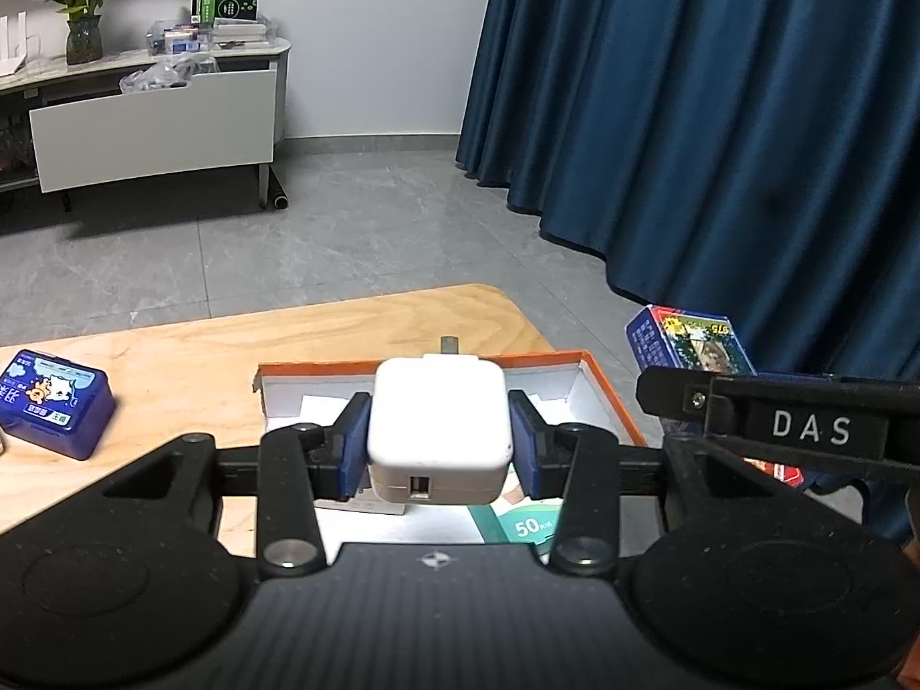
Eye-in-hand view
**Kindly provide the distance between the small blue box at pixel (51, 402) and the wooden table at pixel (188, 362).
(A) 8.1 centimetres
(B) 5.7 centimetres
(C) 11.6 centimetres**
C

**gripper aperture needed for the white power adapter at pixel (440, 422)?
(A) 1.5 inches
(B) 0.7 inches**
A

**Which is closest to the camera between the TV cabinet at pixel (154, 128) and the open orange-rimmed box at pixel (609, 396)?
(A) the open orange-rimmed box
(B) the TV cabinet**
A

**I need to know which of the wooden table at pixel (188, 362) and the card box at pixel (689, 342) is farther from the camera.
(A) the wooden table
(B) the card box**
A

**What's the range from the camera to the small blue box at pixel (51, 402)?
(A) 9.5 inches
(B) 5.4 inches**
A

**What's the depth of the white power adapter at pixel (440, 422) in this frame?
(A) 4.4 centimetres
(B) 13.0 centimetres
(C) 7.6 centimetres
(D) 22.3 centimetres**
B

